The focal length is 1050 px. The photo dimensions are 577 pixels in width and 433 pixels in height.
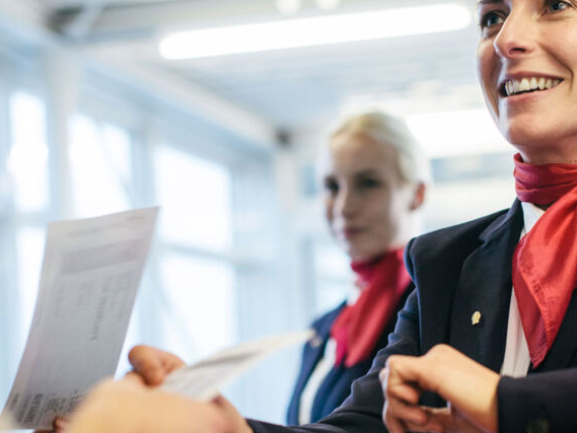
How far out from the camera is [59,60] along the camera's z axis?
28.7ft

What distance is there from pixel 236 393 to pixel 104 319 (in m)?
12.1

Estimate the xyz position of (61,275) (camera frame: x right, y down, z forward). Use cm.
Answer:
(-33, 9, 155)

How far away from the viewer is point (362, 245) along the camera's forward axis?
12.7 ft

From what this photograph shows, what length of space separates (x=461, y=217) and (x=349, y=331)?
416 inches

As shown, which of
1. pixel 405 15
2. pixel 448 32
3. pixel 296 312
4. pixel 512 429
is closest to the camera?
pixel 512 429

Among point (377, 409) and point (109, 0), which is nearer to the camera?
point (377, 409)

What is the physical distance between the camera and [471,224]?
1928mm

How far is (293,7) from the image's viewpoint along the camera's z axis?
8.43 metres

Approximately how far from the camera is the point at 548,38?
171cm

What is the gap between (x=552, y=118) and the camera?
170 centimetres

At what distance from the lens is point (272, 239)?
1435cm

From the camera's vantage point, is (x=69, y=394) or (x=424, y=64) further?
(x=424, y=64)

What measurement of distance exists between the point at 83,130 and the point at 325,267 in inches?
208

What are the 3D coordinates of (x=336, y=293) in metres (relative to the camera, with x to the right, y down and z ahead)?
(0.67, 1.08, 14.65)

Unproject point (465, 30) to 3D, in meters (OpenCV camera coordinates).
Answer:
(1.70, -1.78, 9.97)

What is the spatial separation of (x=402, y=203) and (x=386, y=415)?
2427 mm

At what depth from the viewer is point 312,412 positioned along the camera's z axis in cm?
322

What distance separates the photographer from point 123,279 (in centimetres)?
156

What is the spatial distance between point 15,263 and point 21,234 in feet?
0.94

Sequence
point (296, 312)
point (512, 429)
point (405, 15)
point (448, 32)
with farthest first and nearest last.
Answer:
point (296, 312) → point (448, 32) → point (405, 15) → point (512, 429)

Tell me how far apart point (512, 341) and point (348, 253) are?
225 cm

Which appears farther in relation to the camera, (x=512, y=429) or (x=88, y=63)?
(x=88, y=63)
